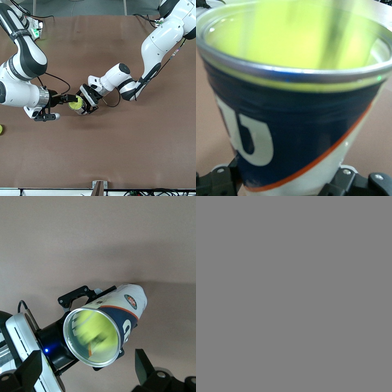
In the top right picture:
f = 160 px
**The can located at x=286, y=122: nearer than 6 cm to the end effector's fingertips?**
no

